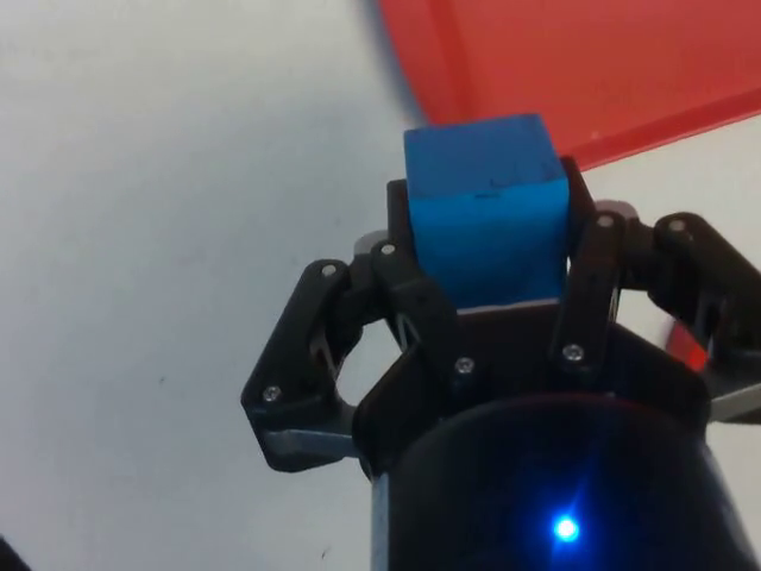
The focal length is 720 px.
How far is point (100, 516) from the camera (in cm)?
57.4
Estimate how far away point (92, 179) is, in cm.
41.1
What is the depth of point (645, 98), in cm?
40.3
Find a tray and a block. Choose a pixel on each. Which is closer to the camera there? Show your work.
Tray: at (570, 60), depth ≈ 38.7 cm
Block: at (485, 206), depth ≈ 18.7 cm
Comparison: 18.7 < 38.7
Answer: block
